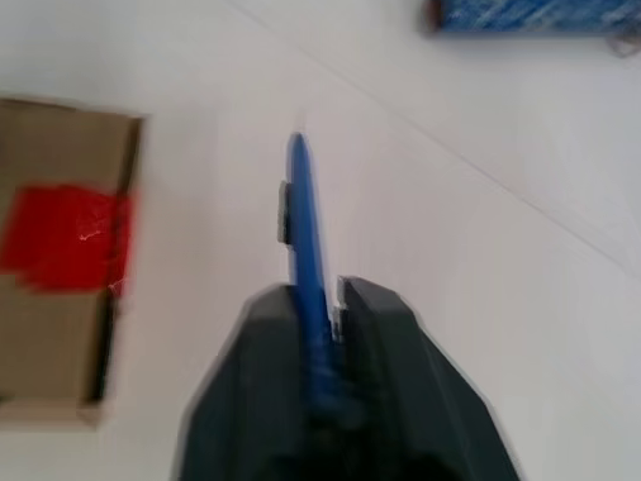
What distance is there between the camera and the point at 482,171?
1.219 ft

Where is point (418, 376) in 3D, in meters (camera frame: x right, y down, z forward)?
(0.013, 0.018, 0.065)

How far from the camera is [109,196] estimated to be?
0.225m

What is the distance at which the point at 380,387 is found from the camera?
0.209ft

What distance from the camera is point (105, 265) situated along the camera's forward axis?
8.20 inches

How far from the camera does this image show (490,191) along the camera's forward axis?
1.192 feet

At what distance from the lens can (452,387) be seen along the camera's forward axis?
6.6 centimetres

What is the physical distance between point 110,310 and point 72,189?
61 millimetres

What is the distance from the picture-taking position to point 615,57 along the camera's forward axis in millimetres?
457

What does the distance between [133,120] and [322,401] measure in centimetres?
22.4

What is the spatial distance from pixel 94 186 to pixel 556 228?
303 millimetres

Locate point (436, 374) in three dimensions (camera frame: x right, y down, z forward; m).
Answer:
(0.015, 0.018, 0.066)

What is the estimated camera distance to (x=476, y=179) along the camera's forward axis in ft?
1.201

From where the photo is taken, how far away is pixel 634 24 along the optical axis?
1.556 ft

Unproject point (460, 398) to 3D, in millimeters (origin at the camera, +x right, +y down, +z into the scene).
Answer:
(18, 20, 65)
